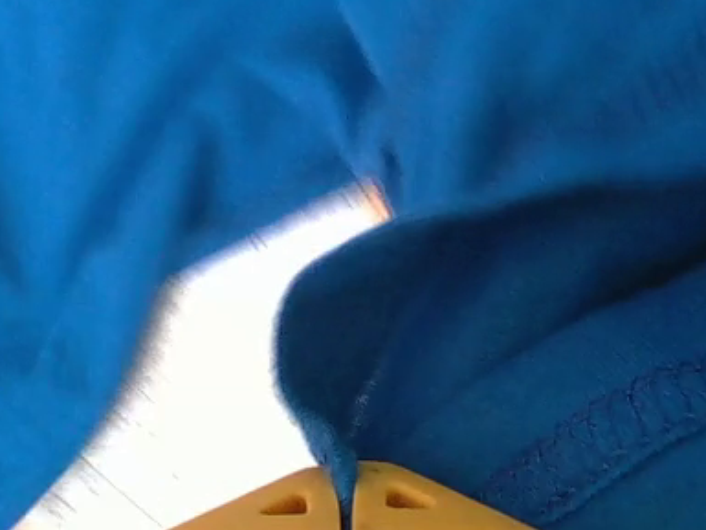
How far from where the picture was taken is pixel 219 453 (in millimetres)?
203

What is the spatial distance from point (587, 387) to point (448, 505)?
4.4 cm

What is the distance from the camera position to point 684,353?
0.376ft

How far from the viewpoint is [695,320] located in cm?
11.7

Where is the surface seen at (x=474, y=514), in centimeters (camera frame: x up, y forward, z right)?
(-2.7, 7.8, 1.3)

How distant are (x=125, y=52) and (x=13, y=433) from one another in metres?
0.124

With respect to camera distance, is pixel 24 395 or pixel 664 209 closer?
pixel 664 209

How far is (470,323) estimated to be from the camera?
0.128 meters

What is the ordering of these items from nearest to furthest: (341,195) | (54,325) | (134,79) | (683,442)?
(683,442), (341,195), (134,79), (54,325)

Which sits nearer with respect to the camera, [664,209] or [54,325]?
[664,209]

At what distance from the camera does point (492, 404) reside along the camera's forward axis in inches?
4.66

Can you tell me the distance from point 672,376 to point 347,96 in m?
0.093

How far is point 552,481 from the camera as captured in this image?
0.109m

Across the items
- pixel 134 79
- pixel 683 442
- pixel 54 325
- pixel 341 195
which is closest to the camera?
pixel 683 442

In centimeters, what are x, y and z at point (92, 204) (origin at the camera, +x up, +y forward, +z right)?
(1.7, 20.6, -7.5)

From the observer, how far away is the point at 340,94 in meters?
0.167

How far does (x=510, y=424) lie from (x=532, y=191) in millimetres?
40

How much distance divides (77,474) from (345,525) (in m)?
0.180

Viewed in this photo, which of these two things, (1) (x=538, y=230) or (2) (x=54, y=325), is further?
(2) (x=54, y=325)

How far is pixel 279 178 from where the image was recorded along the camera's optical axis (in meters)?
0.180

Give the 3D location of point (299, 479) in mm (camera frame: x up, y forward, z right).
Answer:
(-26, 87, -6)

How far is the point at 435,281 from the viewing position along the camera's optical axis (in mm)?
129

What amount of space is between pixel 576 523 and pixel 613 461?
11 millimetres
